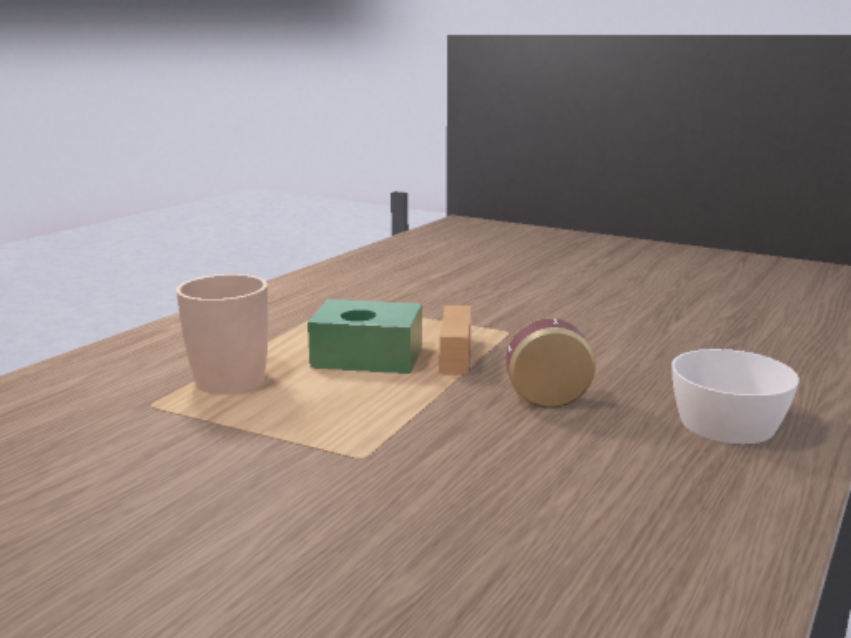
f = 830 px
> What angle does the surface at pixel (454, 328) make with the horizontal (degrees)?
1°.
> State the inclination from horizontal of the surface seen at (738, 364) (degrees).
80°.
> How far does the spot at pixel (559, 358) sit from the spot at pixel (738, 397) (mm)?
167 millimetres.
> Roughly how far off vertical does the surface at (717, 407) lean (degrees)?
12°.
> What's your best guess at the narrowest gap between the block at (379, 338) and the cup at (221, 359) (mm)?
44 millimetres.
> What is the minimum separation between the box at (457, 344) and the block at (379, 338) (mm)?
25 millimetres.
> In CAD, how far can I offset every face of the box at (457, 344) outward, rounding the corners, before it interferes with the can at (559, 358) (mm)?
64 millimetres.
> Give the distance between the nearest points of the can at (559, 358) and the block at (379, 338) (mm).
114 millimetres.
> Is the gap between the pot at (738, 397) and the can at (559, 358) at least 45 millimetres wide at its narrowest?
Yes.
